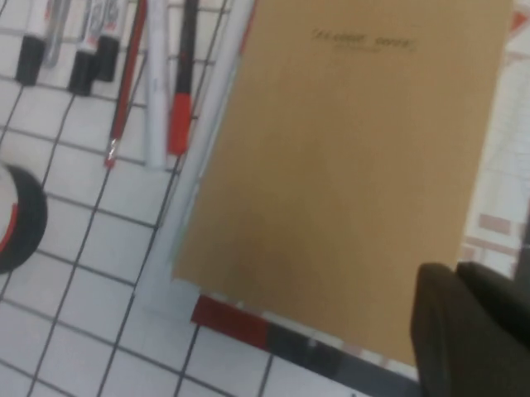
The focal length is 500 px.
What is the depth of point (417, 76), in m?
0.268
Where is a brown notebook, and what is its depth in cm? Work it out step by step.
Pixel: (356, 165)
Edges: (227, 109), (473, 186)
Size in the image = √((473 − 227)² + (186 − 109)²) = 258 px
Actual size ≈ 14.6 cm
Depth = focal length × actual size ÷ size in the image = 500 × 14.6 ÷ 258 = 28.3 cm
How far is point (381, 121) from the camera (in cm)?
26.9
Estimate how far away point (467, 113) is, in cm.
25.6
